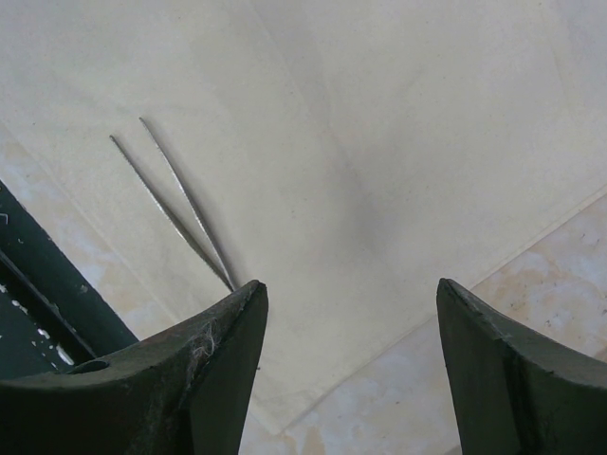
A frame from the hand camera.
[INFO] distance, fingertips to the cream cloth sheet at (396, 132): 13 cm
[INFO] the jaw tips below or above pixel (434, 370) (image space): above
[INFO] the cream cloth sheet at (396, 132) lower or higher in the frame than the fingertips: higher
